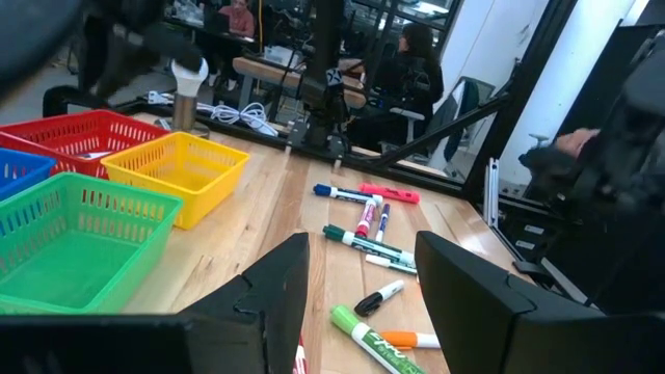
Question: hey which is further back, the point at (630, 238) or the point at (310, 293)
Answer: The point at (630, 238)

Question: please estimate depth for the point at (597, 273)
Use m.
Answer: 2.281 m

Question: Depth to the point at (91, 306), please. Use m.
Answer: 0.195 m

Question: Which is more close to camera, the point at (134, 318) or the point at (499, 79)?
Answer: The point at (134, 318)

